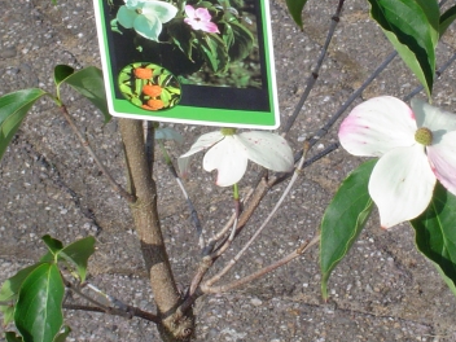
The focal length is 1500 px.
the green leaf near 343,220 distance from lens (centimetres):
76
the green leaf near 343,220 overall length (centimetres):
7
viewer distance to the white flower bract near 419,156 (centimetres):
76
